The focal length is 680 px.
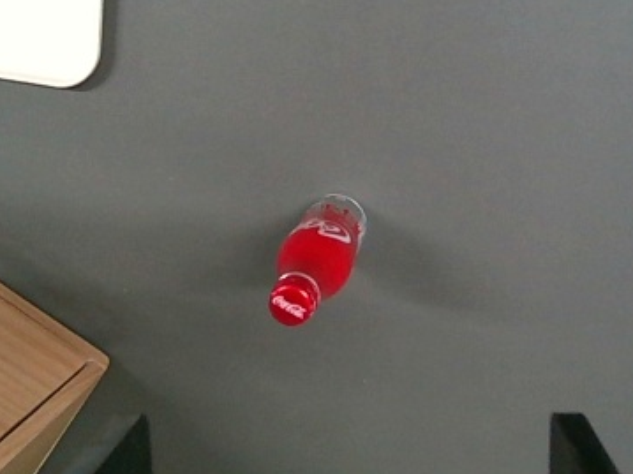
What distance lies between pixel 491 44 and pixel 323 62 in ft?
0.451

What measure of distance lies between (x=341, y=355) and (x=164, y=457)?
20.6cm

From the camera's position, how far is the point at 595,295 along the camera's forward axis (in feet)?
1.892

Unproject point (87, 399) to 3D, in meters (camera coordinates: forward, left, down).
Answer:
(0.677, 0.215, 0.153)

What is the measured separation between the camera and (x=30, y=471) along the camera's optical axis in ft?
2.049

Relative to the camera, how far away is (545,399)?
611 millimetres

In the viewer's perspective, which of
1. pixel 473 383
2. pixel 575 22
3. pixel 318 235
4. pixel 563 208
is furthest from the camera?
pixel 473 383

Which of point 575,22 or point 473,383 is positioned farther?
point 473,383

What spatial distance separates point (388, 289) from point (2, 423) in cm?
31.4

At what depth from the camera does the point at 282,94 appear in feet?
1.862

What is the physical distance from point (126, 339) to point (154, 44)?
27.0cm

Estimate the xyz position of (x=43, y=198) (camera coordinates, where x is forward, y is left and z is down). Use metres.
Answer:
(0.625, 0.240, -0.035)

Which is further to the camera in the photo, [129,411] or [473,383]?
[129,411]

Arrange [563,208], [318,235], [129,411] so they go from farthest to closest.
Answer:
[129,411] > [563,208] > [318,235]

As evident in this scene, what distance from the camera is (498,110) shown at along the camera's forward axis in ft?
1.787

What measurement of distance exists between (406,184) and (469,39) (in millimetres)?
131

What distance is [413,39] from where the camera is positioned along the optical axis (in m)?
0.539

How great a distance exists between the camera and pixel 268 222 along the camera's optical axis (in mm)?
601

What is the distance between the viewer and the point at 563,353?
1.955 ft

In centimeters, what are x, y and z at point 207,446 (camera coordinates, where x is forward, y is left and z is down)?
(67.3, 10.2, 19.9)

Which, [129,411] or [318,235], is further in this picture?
[129,411]

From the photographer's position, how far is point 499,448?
0.631 metres

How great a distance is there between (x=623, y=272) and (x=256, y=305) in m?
0.325
